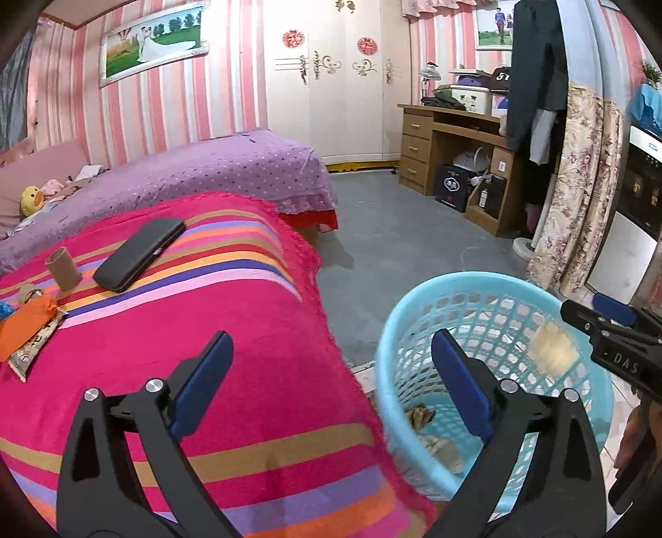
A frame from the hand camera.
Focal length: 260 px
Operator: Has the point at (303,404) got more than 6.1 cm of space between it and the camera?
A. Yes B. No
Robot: A. Yes
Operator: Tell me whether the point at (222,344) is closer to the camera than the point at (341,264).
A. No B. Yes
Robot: B. Yes
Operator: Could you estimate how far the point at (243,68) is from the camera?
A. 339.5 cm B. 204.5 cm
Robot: B. 204.5 cm
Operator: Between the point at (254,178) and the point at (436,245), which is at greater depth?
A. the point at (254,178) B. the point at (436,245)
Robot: B. the point at (436,245)
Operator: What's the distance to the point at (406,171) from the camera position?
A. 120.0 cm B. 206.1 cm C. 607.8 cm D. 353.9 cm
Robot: B. 206.1 cm
